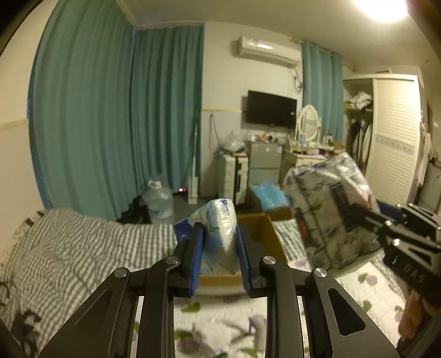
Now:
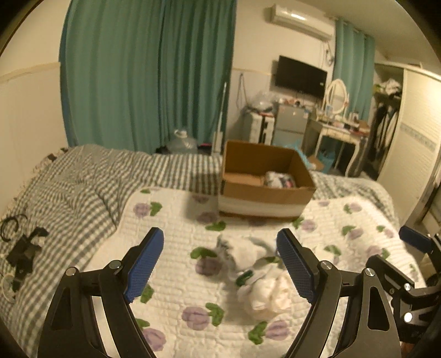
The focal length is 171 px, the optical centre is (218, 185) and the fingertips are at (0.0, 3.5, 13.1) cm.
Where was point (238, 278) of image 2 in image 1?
[215, 356]
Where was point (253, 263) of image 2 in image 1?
[229, 343]
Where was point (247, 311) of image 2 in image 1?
out of view
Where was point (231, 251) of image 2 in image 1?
[205, 340]
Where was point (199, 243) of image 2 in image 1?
[177, 325]
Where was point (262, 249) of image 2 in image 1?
[235, 331]
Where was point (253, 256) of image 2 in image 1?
[227, 339]
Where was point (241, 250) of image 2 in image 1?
[214, 338]
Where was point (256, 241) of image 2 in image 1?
[229, 324]
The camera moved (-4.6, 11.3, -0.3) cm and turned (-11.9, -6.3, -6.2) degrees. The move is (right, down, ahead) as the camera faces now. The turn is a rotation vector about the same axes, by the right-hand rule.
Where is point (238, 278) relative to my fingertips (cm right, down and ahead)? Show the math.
Match in image 1: (215, 356)
Lens distortion: too large to triangulate
Estimated depth ≈ 26.1 cm
Right of the camera ≈ 3.4 cm
Down from the camera ≈ 16.2 cm
Offset = (right, down, depth) − fingertips = (3.4, 16.2, 26.1) − (0.0, 3.5, 13.1) = (3.4, 12.7, 13.0) cm
Between the fingers? no
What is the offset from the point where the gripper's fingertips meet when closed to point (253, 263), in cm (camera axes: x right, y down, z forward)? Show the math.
Match in image 1: (229, 343)
Lens distortion: too large to triangulate
Estimated depth ≈ 28.2 cm
Right of the camera ≈ 6.4 cm
Down from the camera ≈ 14.3 cm
Offset = (right, down, depth) − fingertips = (6.4, 14.3, 28.2) − (0.0, 3.5, 13.1) = (6.4, 10.8, 15.1) cm
Between the fingers? no
